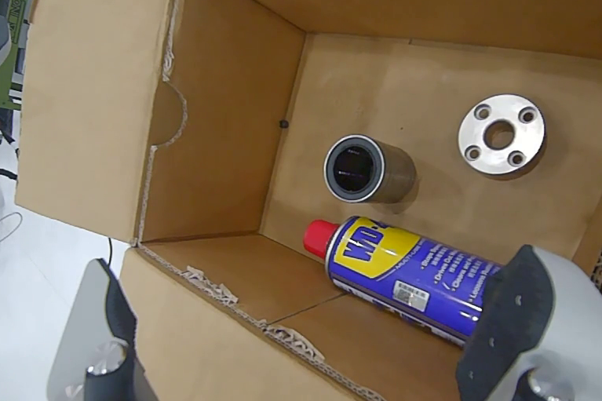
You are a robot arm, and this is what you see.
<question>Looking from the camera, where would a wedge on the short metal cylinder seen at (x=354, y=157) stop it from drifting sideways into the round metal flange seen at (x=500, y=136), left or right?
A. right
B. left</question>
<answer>A. right</answer>
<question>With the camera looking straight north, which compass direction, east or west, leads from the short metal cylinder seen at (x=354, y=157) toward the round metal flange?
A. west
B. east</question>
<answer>B. east</answer>
